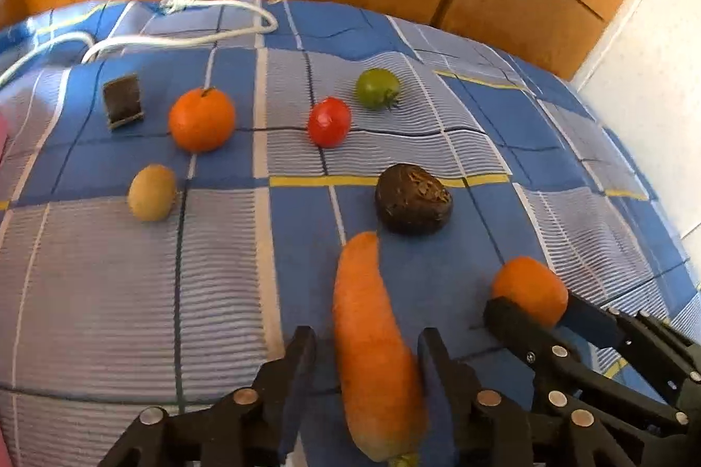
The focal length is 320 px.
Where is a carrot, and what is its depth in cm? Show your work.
Position in the image: (378, 369)
Edge pixels: (338, 369), (414, 357)
Span in the image = sqrt((414 - 338)^2 + (369 - 357)^2) = 77 px
True span ≈ 2.6 cm
Distance from the camera = focal length * true span / span in the image = 320 * 2.6 / 77 = 10.8 cm
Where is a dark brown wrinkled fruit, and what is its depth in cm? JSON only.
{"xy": [413, 201], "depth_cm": 15.4}
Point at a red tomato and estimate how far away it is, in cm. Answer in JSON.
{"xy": [328, 125], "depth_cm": 17.2}
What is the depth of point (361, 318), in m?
0.12
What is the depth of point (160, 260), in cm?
12.3
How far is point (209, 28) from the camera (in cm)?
22.3
